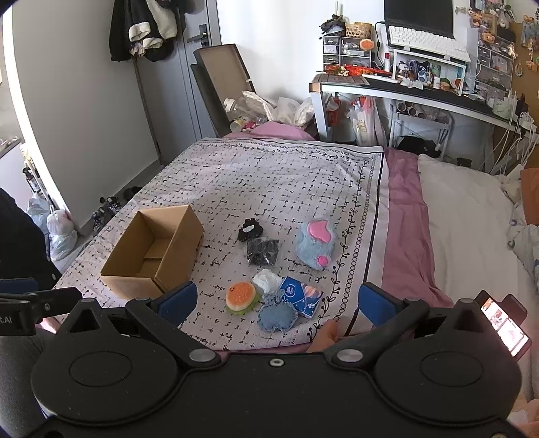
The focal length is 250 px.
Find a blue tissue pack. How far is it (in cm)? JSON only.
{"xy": [304, 297], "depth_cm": 40.0}
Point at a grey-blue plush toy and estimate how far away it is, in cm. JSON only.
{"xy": [315, 242], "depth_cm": 44.2}
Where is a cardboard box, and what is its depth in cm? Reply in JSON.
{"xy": [154, 256], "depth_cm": 53.2}
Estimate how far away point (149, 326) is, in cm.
6.5
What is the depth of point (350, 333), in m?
0.37
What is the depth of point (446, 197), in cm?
59.5
